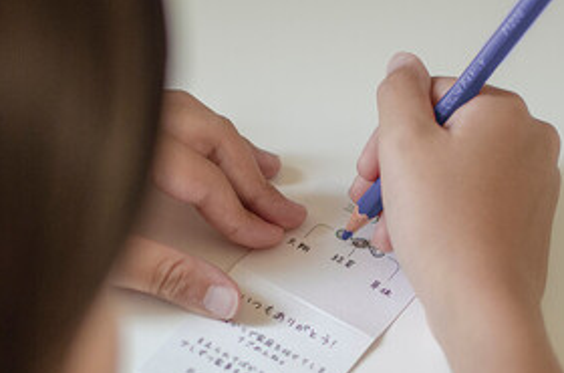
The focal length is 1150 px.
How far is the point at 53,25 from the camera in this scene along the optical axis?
0.28 meters

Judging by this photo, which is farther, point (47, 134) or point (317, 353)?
point (317, 353)

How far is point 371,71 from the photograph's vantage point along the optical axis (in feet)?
2.36

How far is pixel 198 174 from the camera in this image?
605 mm

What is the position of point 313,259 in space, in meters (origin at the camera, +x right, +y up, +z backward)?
(0.02, -0.04, -0.62)

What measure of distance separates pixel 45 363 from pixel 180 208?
33 centimetres

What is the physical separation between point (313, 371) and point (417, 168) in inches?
4.6

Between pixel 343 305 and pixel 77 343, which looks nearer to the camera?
pixel 77 343

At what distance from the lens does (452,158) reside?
59 centimetres

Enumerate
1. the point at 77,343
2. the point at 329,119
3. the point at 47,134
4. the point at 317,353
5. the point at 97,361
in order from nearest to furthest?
the point at 47,134 → the point at 77,343 → the point at 97,361 → the point at 317,353 → the point at 329,119

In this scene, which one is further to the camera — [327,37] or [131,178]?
[327,37]

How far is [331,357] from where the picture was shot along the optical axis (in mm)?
567

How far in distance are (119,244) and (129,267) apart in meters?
0.25

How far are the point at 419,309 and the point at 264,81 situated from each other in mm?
196

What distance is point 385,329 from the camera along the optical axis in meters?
0.58

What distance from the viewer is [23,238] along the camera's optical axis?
29cm

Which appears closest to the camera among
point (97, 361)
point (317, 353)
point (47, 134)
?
point (47, 134)

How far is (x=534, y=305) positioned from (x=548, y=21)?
0.26m

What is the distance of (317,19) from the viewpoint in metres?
0.75

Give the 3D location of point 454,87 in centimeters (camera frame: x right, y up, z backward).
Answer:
(9, 5, -62)

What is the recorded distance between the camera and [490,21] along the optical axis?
75 cm

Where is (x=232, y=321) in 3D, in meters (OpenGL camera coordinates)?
(-0.03, -0.07, -0.59)

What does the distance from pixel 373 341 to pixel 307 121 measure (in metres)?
0.17
